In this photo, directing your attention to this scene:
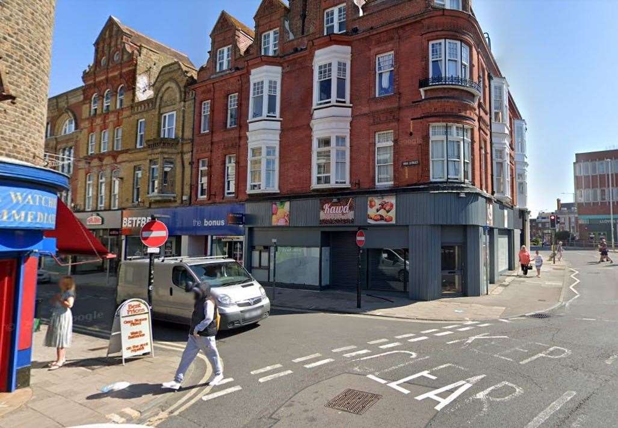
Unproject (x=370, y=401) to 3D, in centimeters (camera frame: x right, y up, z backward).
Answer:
(88, -268, -563)

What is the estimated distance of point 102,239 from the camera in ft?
94.0

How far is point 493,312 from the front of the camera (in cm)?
1284

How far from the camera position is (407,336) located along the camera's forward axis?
31.8 feet

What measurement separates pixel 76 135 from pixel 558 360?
33.9 m

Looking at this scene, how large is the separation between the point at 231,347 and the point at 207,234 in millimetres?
14623

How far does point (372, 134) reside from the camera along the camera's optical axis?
17547 millimetres

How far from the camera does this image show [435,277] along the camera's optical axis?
15.4 meters

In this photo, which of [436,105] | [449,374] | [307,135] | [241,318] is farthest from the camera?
[307,135]

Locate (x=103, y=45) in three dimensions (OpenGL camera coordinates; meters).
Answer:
(-15.46, 12.69, -29.67)

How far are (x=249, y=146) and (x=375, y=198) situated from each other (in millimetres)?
7890

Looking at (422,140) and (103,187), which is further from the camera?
(103,187)

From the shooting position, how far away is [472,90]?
52.8 ft

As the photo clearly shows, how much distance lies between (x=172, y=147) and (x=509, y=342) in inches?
858

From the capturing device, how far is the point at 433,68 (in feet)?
53.4

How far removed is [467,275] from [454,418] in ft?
39.2

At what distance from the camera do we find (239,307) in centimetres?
970

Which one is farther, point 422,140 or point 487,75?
point 487,75

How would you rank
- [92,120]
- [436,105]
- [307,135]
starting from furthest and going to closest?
[92,120], [307,135], [436,105]

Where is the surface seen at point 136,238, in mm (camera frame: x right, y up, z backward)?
(-11682, -1669, -26641)

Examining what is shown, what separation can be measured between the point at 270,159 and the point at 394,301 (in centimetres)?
977

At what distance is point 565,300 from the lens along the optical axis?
49.1ft
